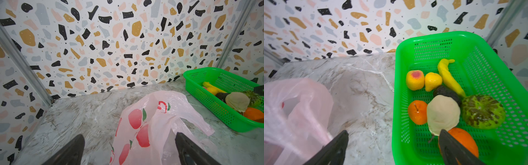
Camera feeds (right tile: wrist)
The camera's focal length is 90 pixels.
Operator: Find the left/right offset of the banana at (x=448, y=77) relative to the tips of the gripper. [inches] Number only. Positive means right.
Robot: 6.9
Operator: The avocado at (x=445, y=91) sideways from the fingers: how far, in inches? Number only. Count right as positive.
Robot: 5.6
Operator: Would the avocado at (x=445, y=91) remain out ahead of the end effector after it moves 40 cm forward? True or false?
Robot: False
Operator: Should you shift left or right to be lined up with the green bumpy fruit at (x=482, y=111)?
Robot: right
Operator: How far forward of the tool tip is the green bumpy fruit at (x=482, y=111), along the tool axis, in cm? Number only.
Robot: 8.3
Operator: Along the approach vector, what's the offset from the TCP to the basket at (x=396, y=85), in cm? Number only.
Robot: 14.7
